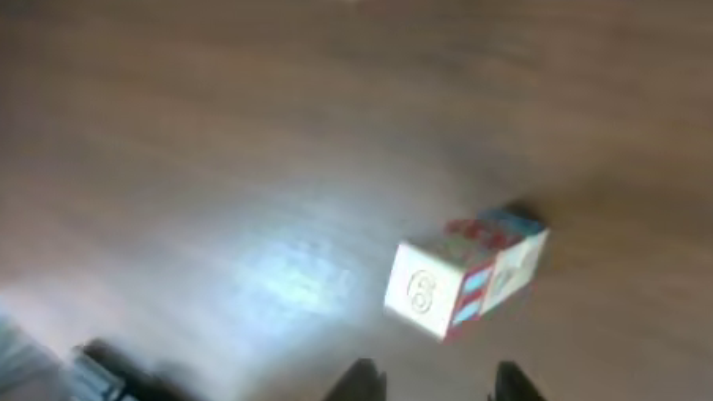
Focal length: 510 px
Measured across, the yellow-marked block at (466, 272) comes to 4 centimetres.
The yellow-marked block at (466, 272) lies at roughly 19 centimetres from the camera.
